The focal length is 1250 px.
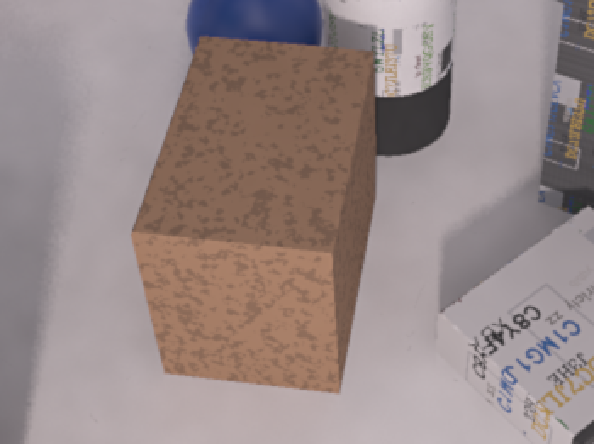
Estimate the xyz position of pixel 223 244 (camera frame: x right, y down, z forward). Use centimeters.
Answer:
(-2.6, 0.8, 44.4)

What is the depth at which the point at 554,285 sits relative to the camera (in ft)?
1.643

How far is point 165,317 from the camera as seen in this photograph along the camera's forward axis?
0.487m

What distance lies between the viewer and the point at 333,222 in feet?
1.466

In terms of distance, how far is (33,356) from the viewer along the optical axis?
52.9 cm

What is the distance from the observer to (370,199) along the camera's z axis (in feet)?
1.807

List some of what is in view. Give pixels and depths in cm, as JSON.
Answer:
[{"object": "box", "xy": [262, 214], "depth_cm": 45.1}]

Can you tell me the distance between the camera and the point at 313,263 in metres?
0.444

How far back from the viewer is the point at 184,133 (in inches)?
18.88

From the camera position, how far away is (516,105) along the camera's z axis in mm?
607
